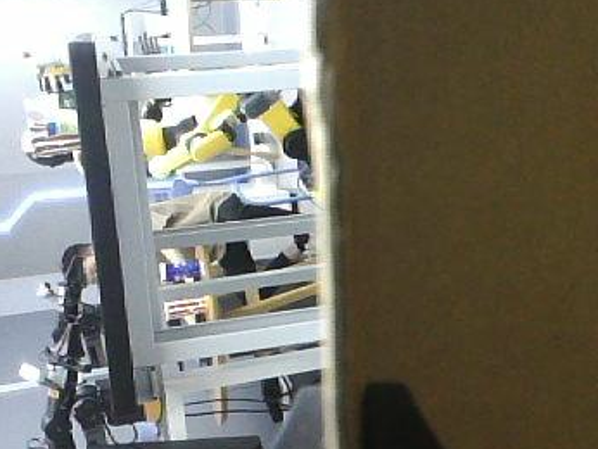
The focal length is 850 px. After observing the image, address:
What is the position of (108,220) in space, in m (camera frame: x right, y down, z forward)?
(-0.333, -0.008, 1.519)

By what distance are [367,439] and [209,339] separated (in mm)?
1506

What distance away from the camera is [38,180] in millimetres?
4779

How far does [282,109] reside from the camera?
3.42 metres

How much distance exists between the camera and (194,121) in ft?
11.63

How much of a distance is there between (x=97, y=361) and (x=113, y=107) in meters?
0.53

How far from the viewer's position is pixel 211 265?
3.07m

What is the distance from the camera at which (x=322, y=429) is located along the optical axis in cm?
10.1

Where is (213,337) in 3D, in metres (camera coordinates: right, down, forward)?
(-0.157, 0.209, 1.586)

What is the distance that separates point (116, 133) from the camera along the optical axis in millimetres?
1499

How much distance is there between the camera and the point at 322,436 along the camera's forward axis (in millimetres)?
99

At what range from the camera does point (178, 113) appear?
3534 mm

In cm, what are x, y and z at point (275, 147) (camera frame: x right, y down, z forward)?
(-9.6, -32.1, 356.2)

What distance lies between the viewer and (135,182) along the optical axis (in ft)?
4.99
